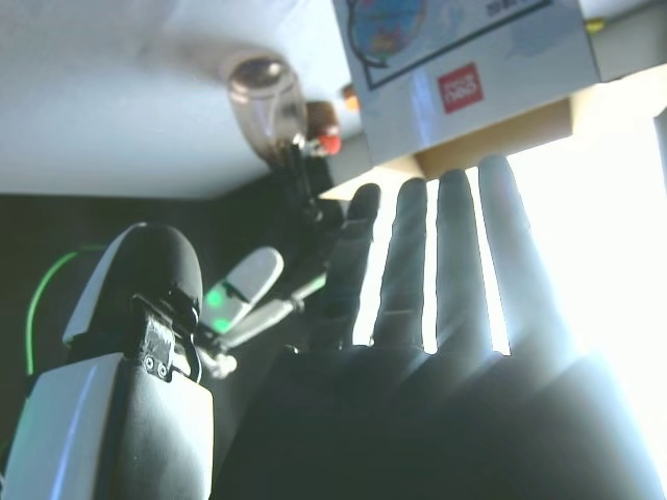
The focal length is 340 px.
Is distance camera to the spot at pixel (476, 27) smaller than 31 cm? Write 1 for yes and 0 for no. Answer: 1
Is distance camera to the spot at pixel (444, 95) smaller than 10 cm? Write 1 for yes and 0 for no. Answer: 0
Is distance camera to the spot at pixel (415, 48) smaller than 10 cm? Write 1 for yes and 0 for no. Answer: 0
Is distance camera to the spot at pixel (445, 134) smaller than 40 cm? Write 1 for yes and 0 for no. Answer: 1
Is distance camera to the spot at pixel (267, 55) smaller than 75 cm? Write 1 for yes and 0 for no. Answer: 1
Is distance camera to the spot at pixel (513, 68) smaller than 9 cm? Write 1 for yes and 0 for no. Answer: 0
